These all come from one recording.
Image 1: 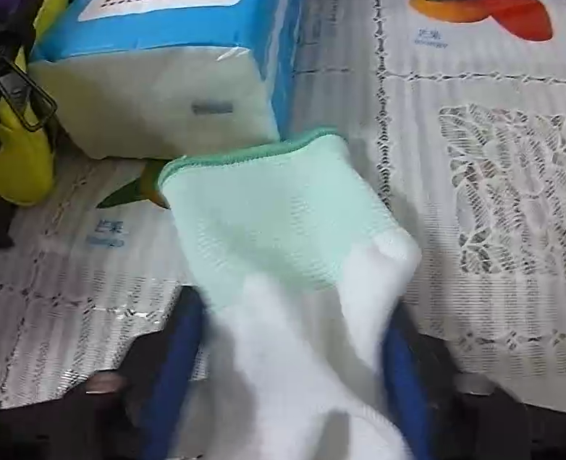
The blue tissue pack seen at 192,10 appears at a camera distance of thirteen centimetres.
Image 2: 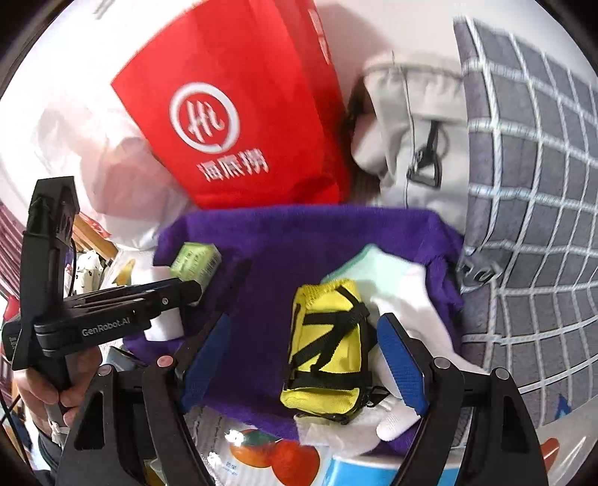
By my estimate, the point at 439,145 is sixteen centimetres from the camera.
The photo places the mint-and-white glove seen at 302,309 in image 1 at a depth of twelve centimetres.
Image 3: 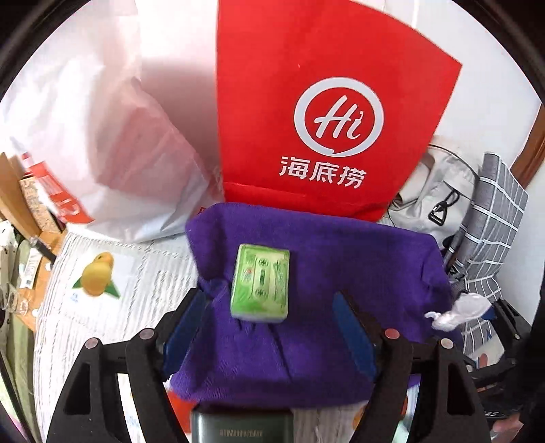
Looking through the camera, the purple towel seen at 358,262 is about twenty-six centimetres away.
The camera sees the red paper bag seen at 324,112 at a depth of sixteen centimetres.
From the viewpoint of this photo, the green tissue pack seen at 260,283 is twenty centimetres away.
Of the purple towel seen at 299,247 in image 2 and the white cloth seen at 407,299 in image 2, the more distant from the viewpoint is the purple towel.
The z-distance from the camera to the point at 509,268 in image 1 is thirteen centimetres.
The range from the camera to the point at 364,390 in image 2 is twelve centimetres.
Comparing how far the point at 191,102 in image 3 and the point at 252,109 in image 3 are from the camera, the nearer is the point at 252,109 in image 3.
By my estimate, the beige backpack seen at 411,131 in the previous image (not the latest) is seventeen centimetres from the camera.
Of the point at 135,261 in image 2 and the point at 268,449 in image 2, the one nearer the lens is the point at 268,449 in image 2.
